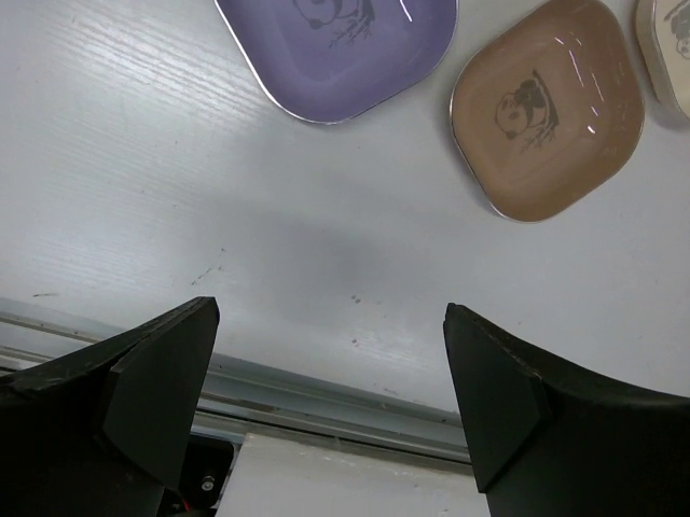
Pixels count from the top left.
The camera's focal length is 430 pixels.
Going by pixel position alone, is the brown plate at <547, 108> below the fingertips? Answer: No
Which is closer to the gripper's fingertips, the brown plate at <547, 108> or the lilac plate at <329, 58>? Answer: The lilac plate
